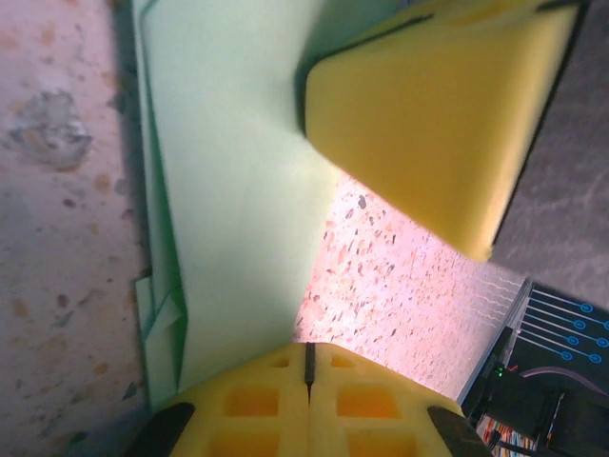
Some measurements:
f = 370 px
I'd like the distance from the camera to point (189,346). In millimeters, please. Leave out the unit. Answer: 66
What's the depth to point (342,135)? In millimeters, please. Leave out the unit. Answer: 65
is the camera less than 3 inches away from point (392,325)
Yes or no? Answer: No.
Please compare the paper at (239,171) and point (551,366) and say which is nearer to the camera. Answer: paper at (239,171)
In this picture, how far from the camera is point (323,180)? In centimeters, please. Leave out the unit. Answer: 8.1
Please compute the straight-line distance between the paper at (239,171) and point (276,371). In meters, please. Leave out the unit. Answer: 0.040
